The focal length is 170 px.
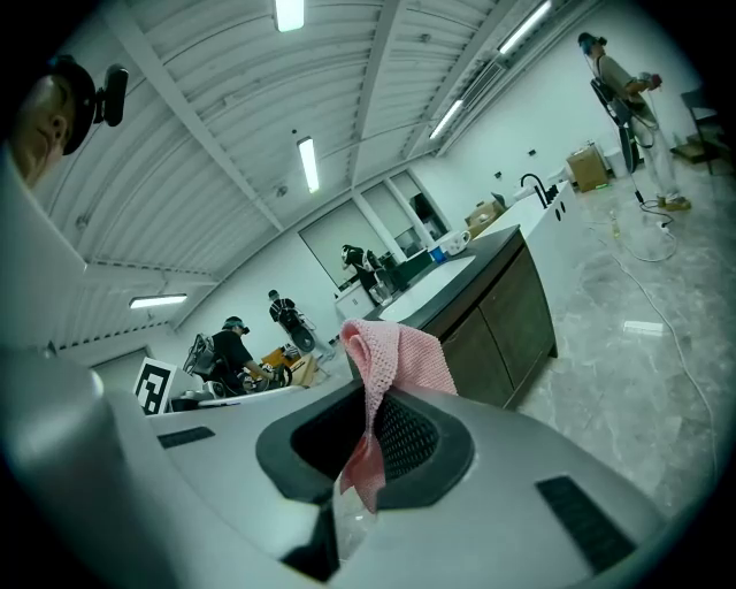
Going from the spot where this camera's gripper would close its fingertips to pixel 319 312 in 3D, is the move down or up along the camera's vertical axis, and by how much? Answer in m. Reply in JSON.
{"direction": "down", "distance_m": 0.418}

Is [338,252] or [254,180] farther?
[338,252]

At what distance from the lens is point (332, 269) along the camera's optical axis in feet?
13.12

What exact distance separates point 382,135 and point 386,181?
172.4cm

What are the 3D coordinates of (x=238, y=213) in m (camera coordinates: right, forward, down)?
(-2.103, 2.263, -1.265)

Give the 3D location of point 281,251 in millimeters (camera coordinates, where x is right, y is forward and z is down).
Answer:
(-2014, 3669, -928)

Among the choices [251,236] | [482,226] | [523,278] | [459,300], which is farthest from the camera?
[251,236]

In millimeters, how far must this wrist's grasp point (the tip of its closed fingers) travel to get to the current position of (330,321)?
3960

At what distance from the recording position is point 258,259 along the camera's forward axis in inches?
138.79

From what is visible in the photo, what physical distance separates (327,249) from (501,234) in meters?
3.80

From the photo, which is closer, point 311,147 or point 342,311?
point 311,147

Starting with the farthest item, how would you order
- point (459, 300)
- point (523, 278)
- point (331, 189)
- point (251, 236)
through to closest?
point (331, 189) > point (251, 236) > point (523, 278) > point (459, 300)

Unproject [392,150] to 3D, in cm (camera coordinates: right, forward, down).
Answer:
(57.3, 348.2, -342.9)

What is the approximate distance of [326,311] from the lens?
3898mm

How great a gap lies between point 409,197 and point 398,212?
23.14 inches

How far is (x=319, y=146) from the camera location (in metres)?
2.16

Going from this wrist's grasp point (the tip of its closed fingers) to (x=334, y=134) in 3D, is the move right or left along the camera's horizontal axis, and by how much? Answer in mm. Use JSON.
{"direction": "left", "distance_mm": 526}

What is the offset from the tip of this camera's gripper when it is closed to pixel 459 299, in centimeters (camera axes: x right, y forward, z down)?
(25.8, 34.2, -3.1)

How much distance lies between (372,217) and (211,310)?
4480 mm

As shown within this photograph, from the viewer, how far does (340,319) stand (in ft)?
12.77

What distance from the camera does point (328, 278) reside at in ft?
12.91

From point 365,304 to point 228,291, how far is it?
10.375ft

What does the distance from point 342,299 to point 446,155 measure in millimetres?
5028

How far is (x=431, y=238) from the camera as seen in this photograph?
4.42 m

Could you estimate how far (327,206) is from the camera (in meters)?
3.90

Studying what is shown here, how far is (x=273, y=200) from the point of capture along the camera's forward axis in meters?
2.64

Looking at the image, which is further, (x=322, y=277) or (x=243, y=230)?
(x=322, y=277)
